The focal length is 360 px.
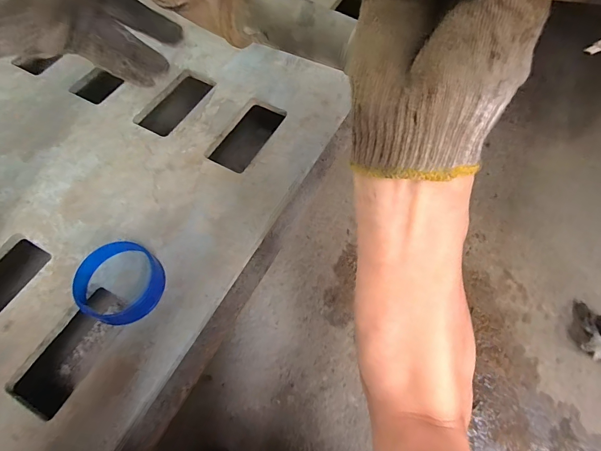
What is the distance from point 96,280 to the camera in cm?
35.1

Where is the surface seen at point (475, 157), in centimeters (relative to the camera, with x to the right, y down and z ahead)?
(9.4, -3.7, 19.3)

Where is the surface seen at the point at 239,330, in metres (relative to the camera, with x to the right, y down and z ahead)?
(-0.120, 0.208, 0.711)

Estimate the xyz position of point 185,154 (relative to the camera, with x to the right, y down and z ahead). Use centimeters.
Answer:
(-13.4, -8.3, 42.0)

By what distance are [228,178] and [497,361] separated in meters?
0.609

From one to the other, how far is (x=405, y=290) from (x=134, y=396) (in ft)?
0.787

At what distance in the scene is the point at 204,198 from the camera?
39.2cm

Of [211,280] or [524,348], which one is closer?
[211,280]

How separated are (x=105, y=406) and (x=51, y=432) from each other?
4.3cm

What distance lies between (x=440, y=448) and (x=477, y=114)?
0.739 feet

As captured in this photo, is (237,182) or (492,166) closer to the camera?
(237,182)

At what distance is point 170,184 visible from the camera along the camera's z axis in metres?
0.398

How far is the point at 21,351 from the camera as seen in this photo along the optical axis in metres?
0.319

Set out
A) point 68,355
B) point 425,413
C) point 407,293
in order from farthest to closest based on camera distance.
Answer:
point 68,355 > point 425,413 > point 407,293

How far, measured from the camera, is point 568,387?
2.208 feet

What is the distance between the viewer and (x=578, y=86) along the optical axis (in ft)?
3.001

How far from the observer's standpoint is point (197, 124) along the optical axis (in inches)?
17.40

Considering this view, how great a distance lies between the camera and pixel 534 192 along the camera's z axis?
810mm

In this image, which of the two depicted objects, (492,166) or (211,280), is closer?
(211,280)

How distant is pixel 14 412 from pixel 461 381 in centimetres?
36.6

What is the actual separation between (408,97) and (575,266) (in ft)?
2.603

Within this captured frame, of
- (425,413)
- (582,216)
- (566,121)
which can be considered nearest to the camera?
(425,413)

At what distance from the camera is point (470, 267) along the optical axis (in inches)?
29.00
